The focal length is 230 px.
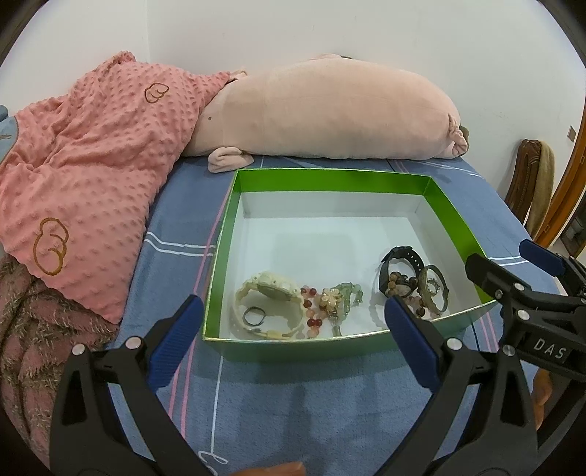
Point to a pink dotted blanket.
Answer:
(81, 176)

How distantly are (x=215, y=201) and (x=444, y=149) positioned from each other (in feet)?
1.66

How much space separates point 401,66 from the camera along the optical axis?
0.47m

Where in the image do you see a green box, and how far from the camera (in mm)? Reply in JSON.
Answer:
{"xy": [222, 234], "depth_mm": 195}

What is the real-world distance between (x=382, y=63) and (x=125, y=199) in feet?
2.24

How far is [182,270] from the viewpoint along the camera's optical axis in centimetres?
24.6

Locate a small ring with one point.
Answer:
[253, 316]

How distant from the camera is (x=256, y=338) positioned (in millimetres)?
194

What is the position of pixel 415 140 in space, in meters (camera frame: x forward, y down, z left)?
(0.383, -0.189, -0.249)

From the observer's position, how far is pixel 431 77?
47.4 centimetres

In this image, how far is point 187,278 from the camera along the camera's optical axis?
240 mm

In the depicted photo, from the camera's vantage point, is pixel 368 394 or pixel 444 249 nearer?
pixel 368 394

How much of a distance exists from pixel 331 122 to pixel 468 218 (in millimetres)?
316

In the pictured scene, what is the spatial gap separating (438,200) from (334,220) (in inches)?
6.04

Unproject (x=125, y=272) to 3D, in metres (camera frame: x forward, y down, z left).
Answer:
(0.205, 0.045, 0.194)

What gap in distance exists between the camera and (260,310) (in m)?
0.21

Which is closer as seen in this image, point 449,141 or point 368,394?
point 368,394

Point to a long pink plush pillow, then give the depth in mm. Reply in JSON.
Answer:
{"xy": [330, 117], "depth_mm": 359}

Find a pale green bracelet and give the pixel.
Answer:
(346, 293)

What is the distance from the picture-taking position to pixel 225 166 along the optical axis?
0.38 metres

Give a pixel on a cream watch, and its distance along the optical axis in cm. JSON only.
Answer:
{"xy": [269, 293], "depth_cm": 20.8}

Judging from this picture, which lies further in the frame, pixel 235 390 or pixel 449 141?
pixel 449 141

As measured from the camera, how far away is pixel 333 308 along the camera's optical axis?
8.37 inches
